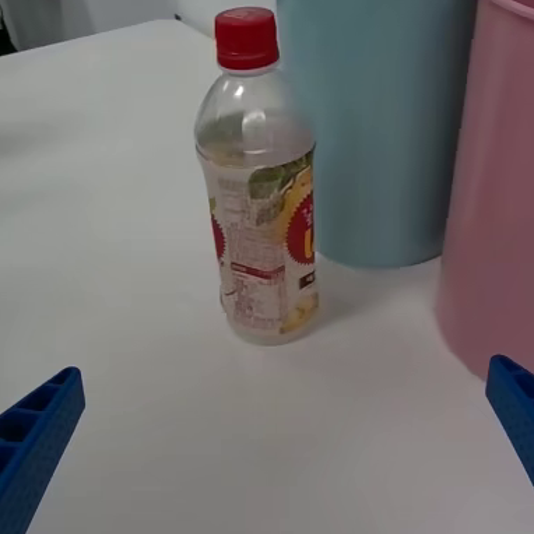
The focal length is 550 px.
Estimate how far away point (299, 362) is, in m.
0.357
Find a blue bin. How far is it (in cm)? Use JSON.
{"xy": [378, 39], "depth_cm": 31.5}
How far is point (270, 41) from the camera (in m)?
0.266
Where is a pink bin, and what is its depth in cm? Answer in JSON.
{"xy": [533, 248], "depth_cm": 27.1}
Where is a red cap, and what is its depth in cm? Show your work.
Position in the image: (239, 39)
Endpoints: (246, 7), (246, 69)
Span in the image = 69 - 7 = 62 px
Real span: about 3.2 cm
Depth = focal length * real span / span in the image = 550 * 3.2 / 62 = 28.4 cm
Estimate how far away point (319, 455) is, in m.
0.306
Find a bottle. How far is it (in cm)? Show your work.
Position in the image: (253, 151)
Endpoints: (206, 183), (311, 167)
Span in the image = sqrt((311 - 206)^2 + (183 - 167)^2) = 106 px
Real span: about 5.8 cm
Depth = focal length * real span / span in the image = 550 * 5.8 / 106 = 30.1 cm
